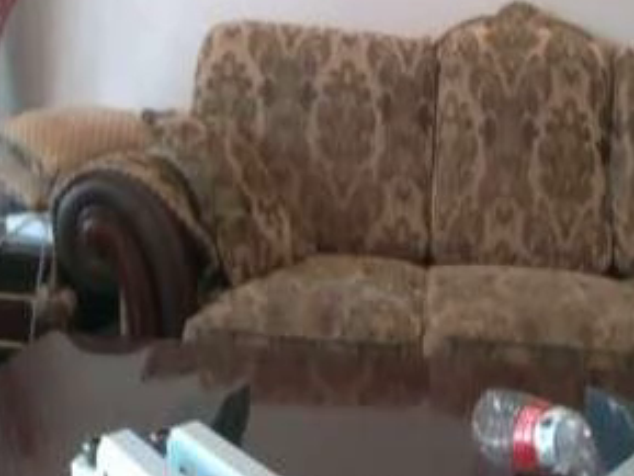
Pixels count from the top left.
The surface at <238, 71> vs the bottle at <531, 435>: how much deeper into the scene is the first?
1.44 metres.
From where this photo was taken, how far away is the surface at <84, 316>?
1.79 metres.
3 metres: is the surface at <499, 286> farther than that from the camera?
Nope.
What depth does the camera see the surface at <395, 86> at?
2.16 metres.
Are the camera and the surface at <292, 130> separated by more than 3 metres?
Nope.
Could you estimate how far the surface at <584, 126> is from the camera?
2.07 metres.
